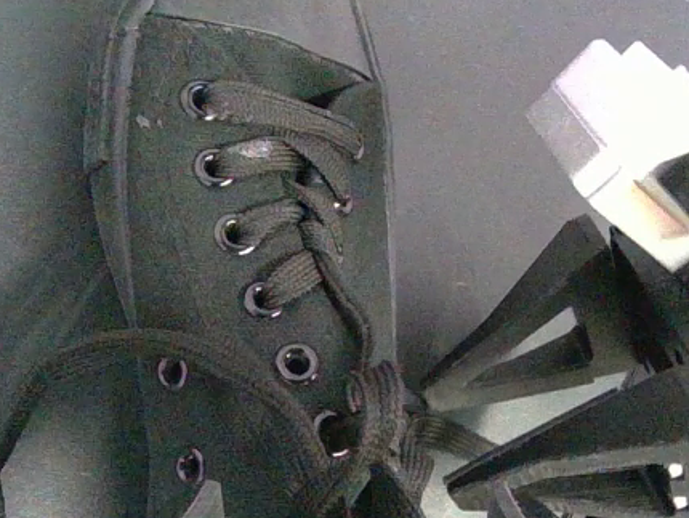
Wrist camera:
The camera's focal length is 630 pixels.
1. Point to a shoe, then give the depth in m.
<237, 157>, 0.15 metres
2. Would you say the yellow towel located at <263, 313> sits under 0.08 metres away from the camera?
I can't answer that: there isn't a yellow towel in the photo.
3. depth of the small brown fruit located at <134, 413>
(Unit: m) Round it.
I can't see the small brown fruit here.
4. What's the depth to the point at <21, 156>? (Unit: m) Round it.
From the look of it, the point at <21, 156> is 0.16 metres from the camera.
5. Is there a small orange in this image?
nope
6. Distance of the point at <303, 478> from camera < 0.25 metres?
yep
